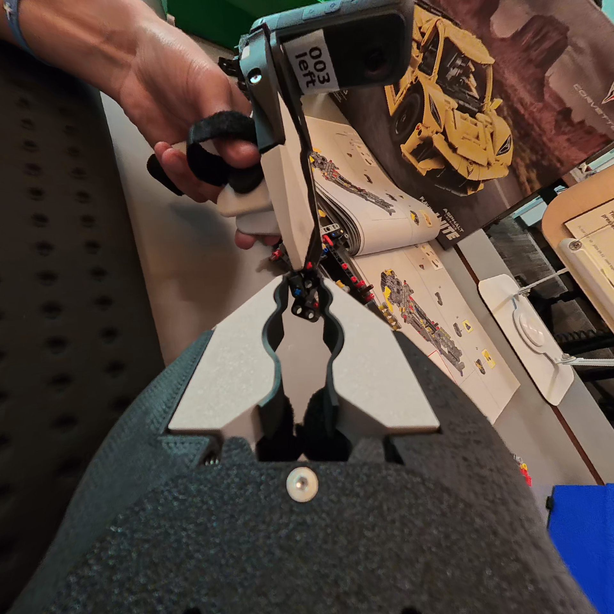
> depth of the yellow-car box near (465, 116)
37.1 cm
> Find which of pixel (153, 360) and pixel (549, 337) lies farther from the camera.
pixel (549, 337)
> Now find how far pixel (143, 126) is from the yellow-car box near (465, 116).
41.8 cm
> Depth of pixel (574, 377) from the viewer?
48.1 cm
> Does the gap between the lens and pixel (494, 347) exceed 93 cm?
no
> What is the depth value of pixel (295, 451)?
19.8 cm
